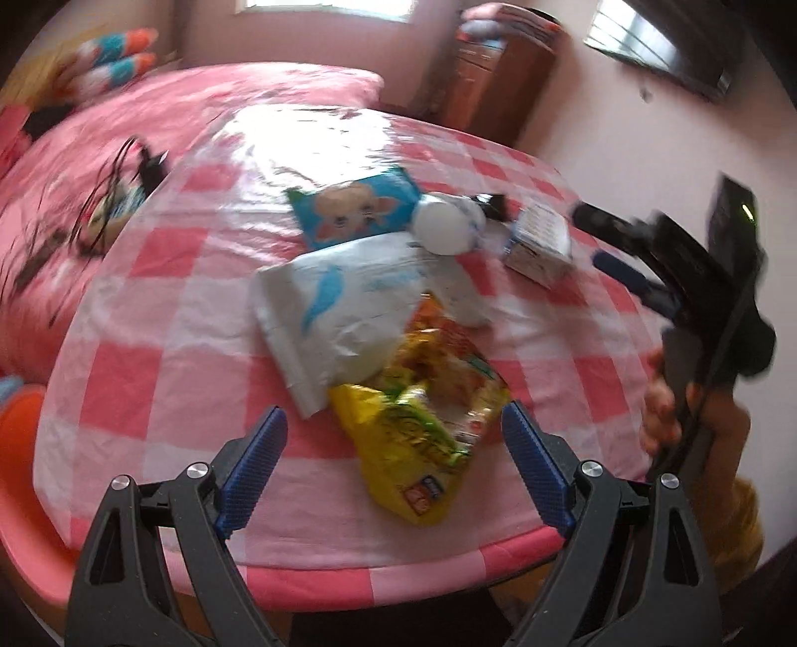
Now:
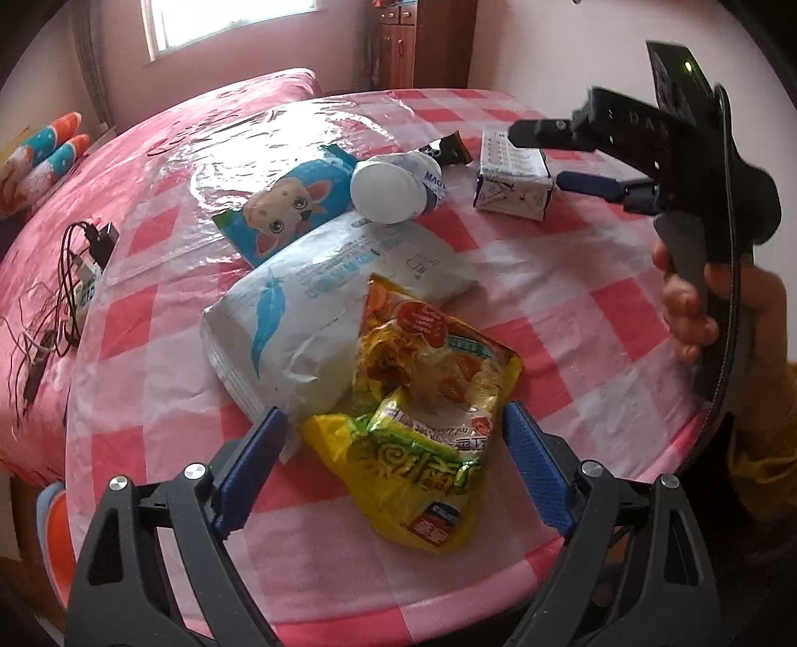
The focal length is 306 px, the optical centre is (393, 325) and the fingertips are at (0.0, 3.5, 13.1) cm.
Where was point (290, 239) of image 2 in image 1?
[350, 236]
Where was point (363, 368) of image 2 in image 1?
[402, 357]
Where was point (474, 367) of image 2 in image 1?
[480, 383]
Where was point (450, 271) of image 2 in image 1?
[473, 307]
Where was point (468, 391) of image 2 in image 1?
[471, 399]
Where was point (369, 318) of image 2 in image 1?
[418, 321]
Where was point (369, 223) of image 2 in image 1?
[420, 247]
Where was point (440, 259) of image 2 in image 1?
[467, 295]
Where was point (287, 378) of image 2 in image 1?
[331, 348]
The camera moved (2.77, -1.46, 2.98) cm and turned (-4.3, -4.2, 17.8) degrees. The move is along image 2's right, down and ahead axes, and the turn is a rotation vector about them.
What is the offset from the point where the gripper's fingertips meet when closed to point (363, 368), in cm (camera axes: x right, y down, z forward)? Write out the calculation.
Same point in image 1: (402, 357)
Lens distortion: small
Without the rotation = (402, 357) rotated by (4.3, 4.2, -17.8) degrees = (430, 327)
Shift in x = 430 - 363 = 67 px
Pixels from centre = 430 - 393 = 37 px
Depth = (focal length * move right - pixels from centre * move ahead) / shift = (306 * 2.77 - 37 * 2.98) / 67 = (847.62 - 110.26) / 67 = 737.36 / 67 = 11.0 cm
Right of the camera = (x - centre x) * depth / focal length = (363 - 393) * 11.0 / 306 = -1.1 cm
Down from the camera = (y - centre y) * depth / focal length = (368 - 325) * 11.0 / 306 = 1.5 cm
From the fingertips = (right, down, depth) - fingertips = (-1.1, 1.5, 11.0) - (0.0, 3.5, 13.1) = (-1.1, -2.0, -2.1) cm
Between the fingers? no
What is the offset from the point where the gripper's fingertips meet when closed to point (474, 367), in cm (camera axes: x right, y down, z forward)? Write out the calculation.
Same point in image 1: (480, 383)
Lens distortion: small
Without the rotation = (480, 383) rotated by (4.3, 4.2, -17.8) degrees = (514, 328)
Shift in x = 514 - 474 = 40 px
Pixels from centre = 514 - 393 = 121 px
Depth = (focal length * move right - pixels from centre * move ahead) / shift = (306 * 2.77 - 121 * 2.98) / 40 = (847.62 - 360.58) / 40 = 487.04 / 40 = 12.2 cm
Right of the camera = (x - centre x) * depth / focal length = (474 - 393) * 12.2 / 306 = 3.2 cm
Down from the camera = (y - centre y) * depth / focal length = (367 - 325) * 12.2 / 306 = 1.7 cm
From the fingertips = (right, down, depth) - fingertips = (3.2, 1.7, 12.2) - (0.0, 3.5, 13.1) = (3.2, -1.8, -0.9) cm
Between the fingers? no
